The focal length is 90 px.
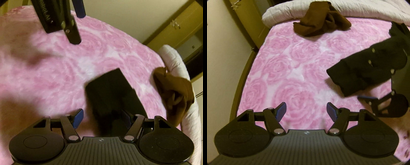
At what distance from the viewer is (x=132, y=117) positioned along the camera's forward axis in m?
0.092

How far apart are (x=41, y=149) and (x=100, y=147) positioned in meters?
0.038

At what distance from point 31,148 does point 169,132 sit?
102 millimetres

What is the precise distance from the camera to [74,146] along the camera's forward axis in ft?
0.160

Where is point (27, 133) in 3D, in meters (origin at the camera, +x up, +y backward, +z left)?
(-0.035, -0.051, 0.057)

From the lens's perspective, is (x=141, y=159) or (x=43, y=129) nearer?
(x=141, y=159)

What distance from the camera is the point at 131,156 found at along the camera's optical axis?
4.2cm

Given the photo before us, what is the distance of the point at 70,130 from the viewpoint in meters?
0.065

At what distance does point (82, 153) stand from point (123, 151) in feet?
0.082

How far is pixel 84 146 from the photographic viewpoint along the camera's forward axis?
49 mm

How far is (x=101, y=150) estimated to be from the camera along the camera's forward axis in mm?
48

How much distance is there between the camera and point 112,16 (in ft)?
2.668

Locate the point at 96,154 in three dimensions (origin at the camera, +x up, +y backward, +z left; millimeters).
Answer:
(-38, -45, 2)

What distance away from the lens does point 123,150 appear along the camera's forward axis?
47mm

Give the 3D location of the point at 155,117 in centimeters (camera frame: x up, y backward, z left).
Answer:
(-2.9, -7.9, -5.5)

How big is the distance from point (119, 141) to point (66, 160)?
35 millimetres

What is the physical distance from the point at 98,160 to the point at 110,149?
0.037ft

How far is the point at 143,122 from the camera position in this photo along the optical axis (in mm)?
78
